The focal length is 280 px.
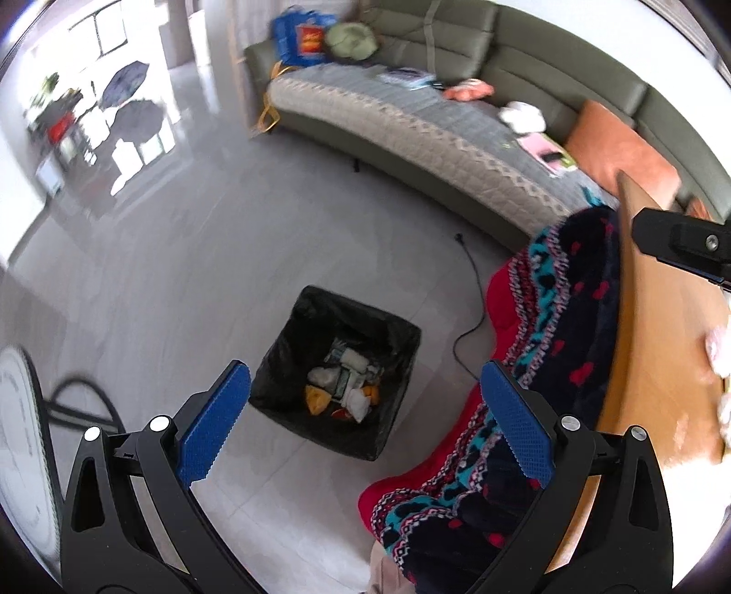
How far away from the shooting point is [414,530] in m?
0.293

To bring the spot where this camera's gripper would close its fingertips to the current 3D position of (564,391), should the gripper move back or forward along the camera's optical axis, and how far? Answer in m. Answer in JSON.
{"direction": "forward", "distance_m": 0.168}

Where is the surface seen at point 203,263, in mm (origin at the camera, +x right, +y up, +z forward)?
(-651, 112, 977)

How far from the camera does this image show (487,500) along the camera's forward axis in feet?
0.951

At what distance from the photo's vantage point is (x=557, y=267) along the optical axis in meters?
0.541

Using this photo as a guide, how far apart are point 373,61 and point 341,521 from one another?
1885 mm

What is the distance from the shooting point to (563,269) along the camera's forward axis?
524 mm

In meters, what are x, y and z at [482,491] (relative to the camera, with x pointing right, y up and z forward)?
(0.171, -0.298, 0.320)

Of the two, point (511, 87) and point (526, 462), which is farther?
point (511, 87)

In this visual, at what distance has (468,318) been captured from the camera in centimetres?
92.8

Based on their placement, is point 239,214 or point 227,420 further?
point 239,214

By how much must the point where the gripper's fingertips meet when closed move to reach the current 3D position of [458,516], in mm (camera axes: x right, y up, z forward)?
(136, -299, 176)

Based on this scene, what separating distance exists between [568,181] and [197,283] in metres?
1.383

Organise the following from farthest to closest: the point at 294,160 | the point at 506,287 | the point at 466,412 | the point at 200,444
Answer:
the point at 294,160 > the point at 506,287 > the point at 466,412 > the point at 200,444

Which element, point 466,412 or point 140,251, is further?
point 140,251

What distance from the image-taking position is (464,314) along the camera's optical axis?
0.934 meters

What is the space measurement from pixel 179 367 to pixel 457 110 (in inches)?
53.01

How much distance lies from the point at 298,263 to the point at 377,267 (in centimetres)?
28.5

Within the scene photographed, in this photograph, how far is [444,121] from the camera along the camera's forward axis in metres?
0.797

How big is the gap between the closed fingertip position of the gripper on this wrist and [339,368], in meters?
0.683

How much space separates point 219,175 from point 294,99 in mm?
568

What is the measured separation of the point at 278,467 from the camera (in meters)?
0.660

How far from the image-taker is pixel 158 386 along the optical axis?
0.731m

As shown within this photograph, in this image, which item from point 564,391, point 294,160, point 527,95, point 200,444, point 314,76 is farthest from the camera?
point 294,160

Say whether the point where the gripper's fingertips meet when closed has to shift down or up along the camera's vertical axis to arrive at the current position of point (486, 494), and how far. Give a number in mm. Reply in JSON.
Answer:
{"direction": "down", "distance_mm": 256}

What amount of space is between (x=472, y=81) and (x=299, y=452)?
153.7 cm

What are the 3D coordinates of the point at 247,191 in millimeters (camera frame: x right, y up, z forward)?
(-564, 473, 1180)
